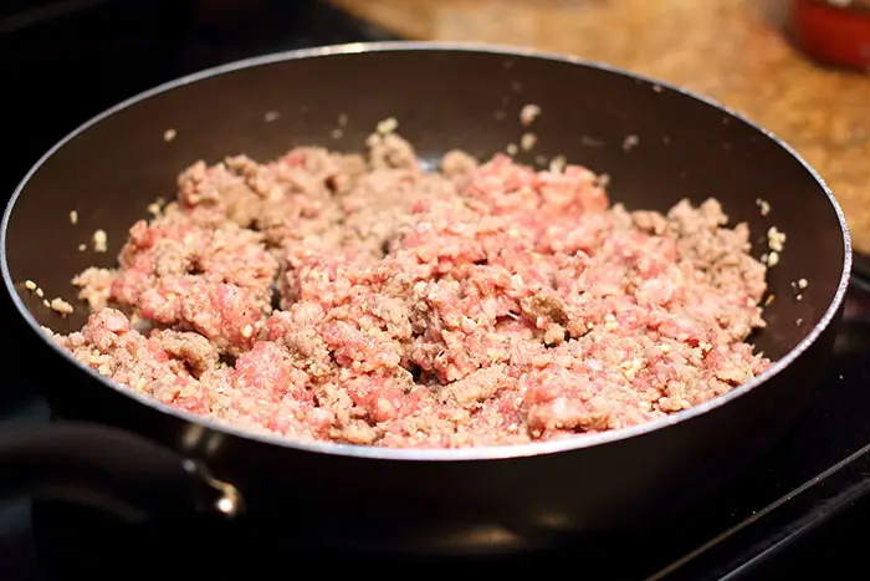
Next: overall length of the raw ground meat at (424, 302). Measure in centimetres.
23.5 centimetres.
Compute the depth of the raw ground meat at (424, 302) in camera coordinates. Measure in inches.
19.1 inches.
